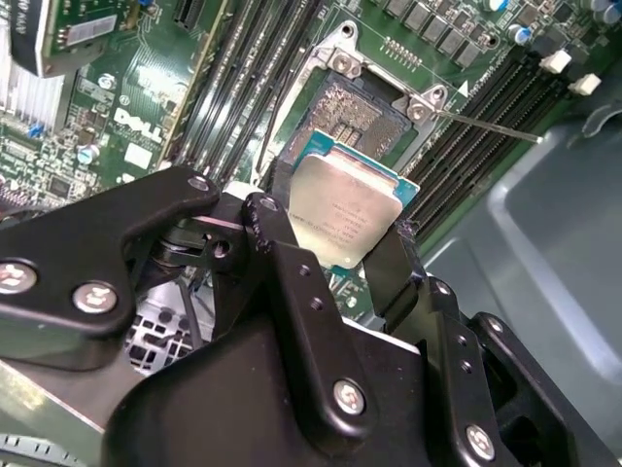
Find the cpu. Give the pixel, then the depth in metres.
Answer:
[342,206], 0.144 metres

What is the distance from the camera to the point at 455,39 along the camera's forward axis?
0.175 metres

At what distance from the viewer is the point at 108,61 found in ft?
0.624

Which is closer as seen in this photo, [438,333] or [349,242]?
[438,333]

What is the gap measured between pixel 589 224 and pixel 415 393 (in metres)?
0.137

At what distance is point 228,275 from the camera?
0.107m

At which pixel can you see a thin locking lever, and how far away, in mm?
(487, 125), 157 mm

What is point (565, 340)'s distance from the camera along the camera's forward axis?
0.493ft

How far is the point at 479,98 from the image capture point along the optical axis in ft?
0.632

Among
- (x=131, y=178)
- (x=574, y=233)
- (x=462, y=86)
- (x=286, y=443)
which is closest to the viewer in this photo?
(x=286, y=443)

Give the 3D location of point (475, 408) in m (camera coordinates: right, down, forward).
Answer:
(0.033, 0.035, 0.075)

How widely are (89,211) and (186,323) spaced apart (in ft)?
0.858

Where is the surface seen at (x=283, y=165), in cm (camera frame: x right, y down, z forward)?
(-0.9, -2.4, 13.9)

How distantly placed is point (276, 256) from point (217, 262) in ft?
0.085

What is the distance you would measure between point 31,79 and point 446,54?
203mm

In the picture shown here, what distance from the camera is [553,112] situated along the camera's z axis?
19.9 cm

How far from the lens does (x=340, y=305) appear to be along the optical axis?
0.284 metres

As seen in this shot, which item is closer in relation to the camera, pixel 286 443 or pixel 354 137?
pixel 286 443

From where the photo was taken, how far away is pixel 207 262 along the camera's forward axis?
0.340 feet
